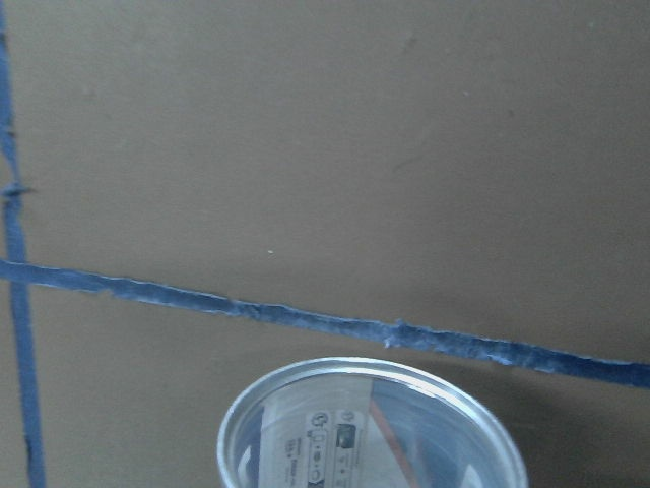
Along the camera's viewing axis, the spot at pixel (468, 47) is sixteen centimetres out.
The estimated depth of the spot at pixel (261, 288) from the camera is nineteen centimetres.
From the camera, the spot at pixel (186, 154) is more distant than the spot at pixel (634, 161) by three centimetres.
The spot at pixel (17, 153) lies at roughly twenty centimetres from the camera.
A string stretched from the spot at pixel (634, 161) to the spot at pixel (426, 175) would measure seven centimetres.
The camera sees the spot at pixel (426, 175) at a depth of seventeen centimetres.
